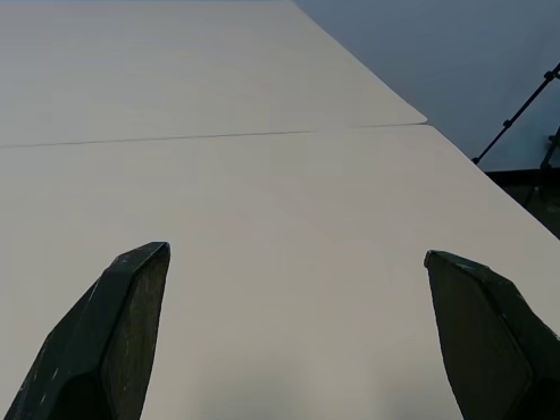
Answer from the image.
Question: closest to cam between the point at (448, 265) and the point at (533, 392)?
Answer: the point at (533, 392)

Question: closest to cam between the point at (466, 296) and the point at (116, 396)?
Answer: the point at (116, 396)

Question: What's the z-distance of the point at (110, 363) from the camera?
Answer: 0.08 m

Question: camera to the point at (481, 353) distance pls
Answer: 0.09 m

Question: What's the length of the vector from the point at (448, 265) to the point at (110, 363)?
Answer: 0.08 m

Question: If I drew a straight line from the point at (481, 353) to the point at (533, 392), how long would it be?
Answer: 0.02 m

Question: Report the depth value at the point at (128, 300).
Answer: 0.09 m

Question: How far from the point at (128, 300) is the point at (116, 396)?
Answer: 0.02 m

